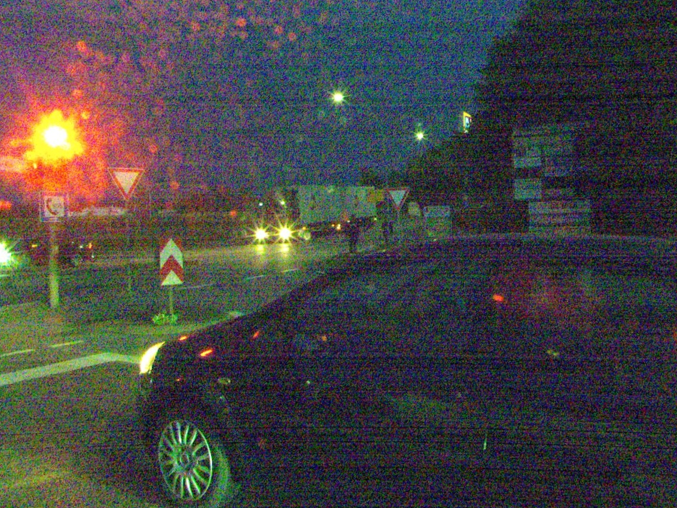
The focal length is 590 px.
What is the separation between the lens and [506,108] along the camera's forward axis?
2648 cm

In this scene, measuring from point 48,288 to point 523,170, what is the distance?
78.1ft

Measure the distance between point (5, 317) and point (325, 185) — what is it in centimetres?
3737

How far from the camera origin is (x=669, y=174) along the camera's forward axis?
60.4 ft

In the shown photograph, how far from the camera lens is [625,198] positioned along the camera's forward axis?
24.5m

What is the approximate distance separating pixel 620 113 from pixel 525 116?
3.72 m

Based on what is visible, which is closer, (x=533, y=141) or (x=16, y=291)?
(x=16, y=291)

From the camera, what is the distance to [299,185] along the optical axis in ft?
143

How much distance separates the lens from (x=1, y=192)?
11.6 metres

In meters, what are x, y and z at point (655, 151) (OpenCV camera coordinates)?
(10.63, -3.30, 19.35)

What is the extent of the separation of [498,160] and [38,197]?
20067 mm

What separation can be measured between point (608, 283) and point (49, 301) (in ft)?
41.2

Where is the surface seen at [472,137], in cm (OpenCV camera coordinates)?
(630, -525, 2732)

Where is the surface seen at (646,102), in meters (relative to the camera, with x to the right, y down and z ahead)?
(10.83, -5.14, 20.23)

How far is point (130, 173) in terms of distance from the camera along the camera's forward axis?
13.8 meters

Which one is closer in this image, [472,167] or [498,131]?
[498,131]

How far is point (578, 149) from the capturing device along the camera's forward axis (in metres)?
25.5

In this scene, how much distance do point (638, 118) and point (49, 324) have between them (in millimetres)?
20044

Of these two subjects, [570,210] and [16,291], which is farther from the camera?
[570,210]

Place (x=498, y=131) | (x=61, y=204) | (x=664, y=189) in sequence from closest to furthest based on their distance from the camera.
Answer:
(x=61, y=204) < (x=664, y=189) < (x=498, y=131)

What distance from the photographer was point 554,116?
25.0 meters

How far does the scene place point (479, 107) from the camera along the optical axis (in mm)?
26710

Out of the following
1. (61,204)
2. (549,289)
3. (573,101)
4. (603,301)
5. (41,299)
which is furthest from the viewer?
(573,101)
